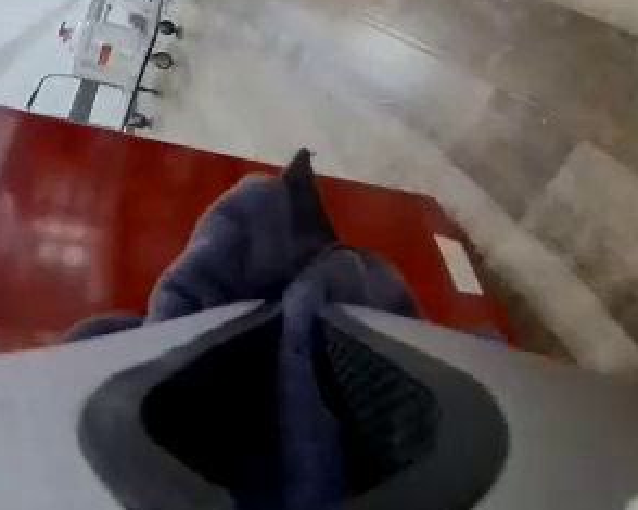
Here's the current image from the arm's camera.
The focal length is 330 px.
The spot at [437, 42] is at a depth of 330 mm.
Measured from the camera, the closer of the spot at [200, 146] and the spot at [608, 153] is the spot at [608, 153].
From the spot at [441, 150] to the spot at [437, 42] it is 140 mm.
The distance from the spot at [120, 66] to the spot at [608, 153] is 2234 mm.
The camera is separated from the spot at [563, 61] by 228 mm.
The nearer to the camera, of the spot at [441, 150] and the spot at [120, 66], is the spot at [441, 150].
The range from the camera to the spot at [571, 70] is 224 mm.
